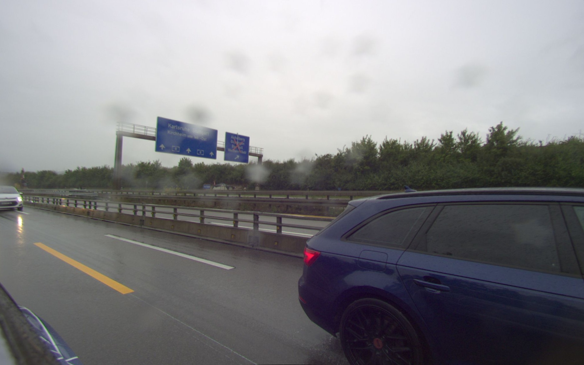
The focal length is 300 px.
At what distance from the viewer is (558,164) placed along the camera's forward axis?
27921 millimetres

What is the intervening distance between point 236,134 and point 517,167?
35548mm

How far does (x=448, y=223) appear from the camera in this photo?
7.09 ft

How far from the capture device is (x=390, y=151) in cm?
3980

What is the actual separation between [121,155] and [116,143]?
1.41 m

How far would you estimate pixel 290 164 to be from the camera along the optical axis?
5359 centimetres

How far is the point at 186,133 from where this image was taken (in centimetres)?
4063

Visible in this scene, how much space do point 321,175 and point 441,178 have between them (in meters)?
17.8

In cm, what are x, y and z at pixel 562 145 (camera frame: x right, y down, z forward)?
(2677, -343, 2951)

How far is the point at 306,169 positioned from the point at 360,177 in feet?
33.1

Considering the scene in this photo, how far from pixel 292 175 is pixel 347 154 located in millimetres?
9439

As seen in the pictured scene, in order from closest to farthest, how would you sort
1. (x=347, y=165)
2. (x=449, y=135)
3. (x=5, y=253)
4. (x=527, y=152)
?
(x=5, y=253) < (x=527, y=152) < (x=449, y=135) < (x=347, y=165)

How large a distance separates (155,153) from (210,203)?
2018 cm

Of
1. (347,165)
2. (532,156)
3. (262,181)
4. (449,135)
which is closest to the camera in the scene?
(532,156)

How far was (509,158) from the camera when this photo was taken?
102ft

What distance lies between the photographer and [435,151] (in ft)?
123

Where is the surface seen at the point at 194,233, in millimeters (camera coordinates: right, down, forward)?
(-2654, 1452, 8682)

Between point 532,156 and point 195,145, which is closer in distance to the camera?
point 532,156

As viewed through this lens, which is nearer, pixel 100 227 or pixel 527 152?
pixel 100 227

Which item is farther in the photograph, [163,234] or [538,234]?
[163,234]

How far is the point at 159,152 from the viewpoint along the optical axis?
3773cm

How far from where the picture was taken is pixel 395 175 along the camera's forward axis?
37691 mm

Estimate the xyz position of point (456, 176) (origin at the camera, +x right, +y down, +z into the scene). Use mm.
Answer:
(18677, -554, 33599)
